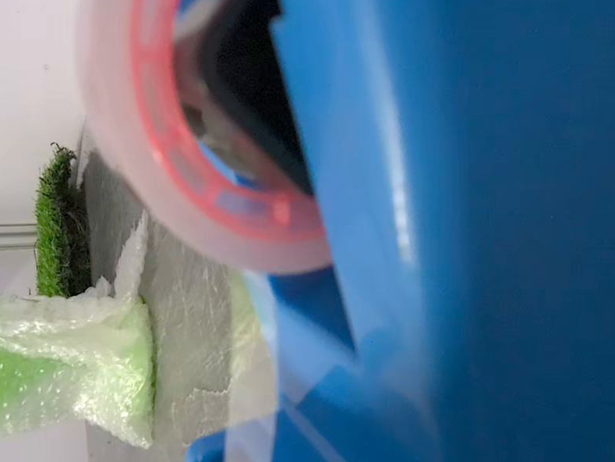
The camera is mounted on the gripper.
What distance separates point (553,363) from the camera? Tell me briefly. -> About 51 mm.
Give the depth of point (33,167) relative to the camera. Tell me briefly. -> 661 mm, roughly.
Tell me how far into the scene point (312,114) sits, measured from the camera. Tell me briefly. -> Around 47 mm.
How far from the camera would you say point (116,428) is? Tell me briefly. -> The depth is 308 mm.
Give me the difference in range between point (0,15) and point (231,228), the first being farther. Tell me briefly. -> About 380 mm further away.
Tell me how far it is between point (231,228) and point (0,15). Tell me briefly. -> Looks like 490 mm.
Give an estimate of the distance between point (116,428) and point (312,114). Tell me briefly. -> It's about 312 mm.
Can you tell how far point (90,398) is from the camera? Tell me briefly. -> That's 301 mm.
